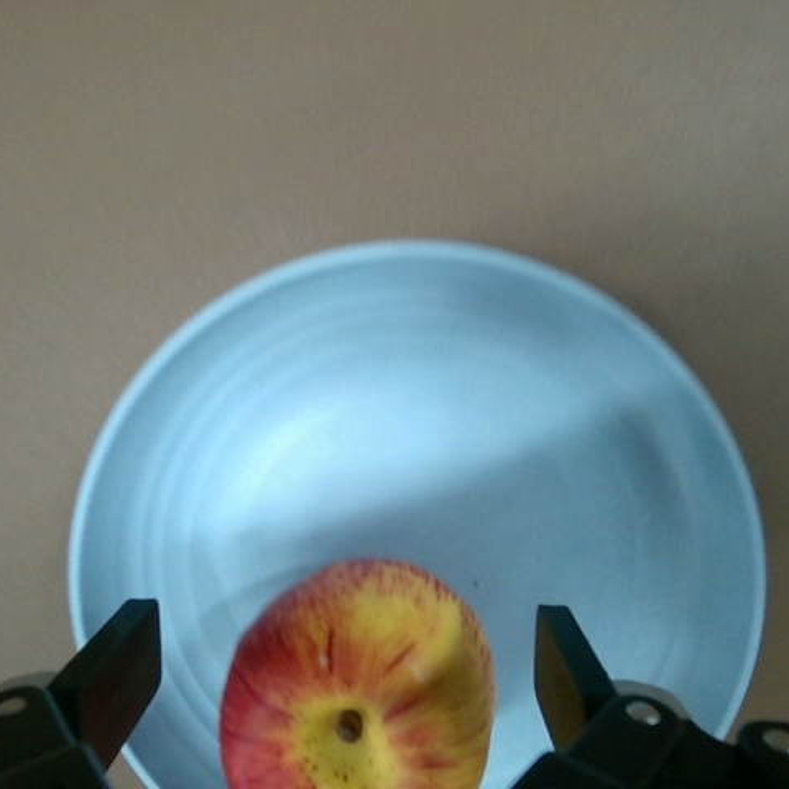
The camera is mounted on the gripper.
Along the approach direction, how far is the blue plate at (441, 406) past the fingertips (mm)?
41

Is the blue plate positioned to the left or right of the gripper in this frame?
right

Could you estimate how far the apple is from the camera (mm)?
147

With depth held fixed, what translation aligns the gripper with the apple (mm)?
right 4, down 2

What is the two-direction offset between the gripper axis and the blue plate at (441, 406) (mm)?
right 26, up 57

